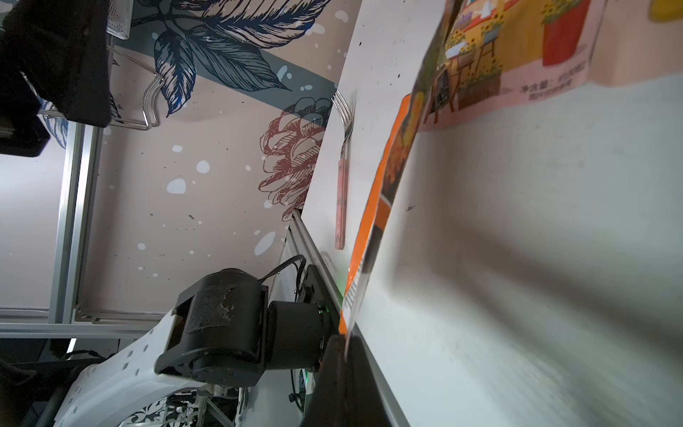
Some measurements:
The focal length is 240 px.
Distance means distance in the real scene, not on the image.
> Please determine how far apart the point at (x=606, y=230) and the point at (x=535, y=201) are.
0.027m
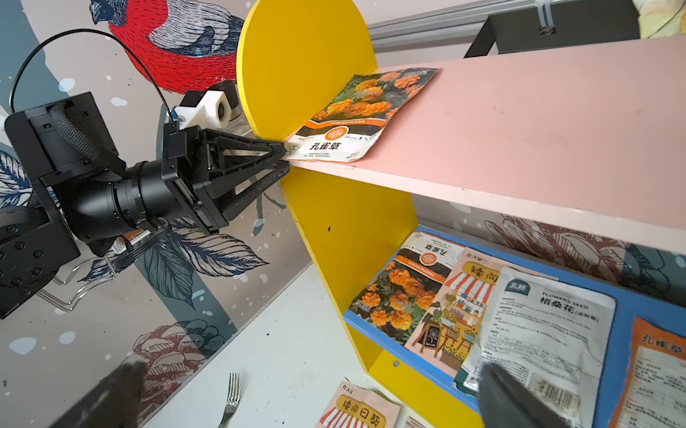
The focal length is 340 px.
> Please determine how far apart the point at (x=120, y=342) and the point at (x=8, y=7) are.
0.557m
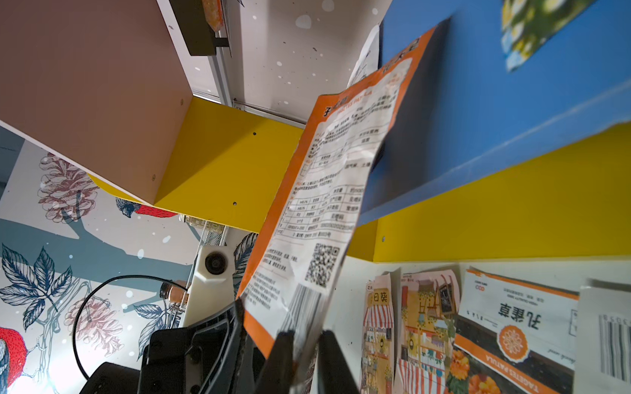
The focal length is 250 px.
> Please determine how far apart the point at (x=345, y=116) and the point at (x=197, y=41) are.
0.292m
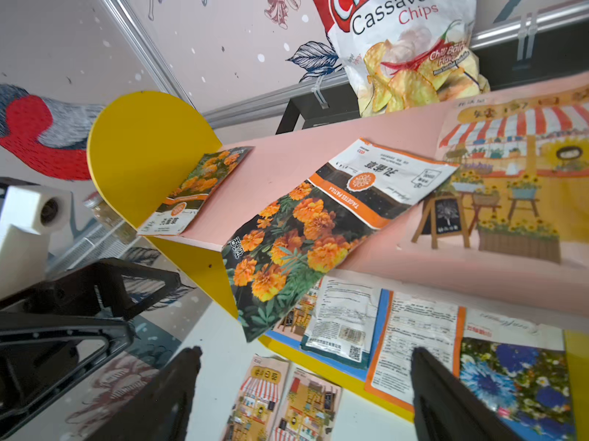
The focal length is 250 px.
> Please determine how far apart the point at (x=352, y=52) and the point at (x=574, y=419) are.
0.440m
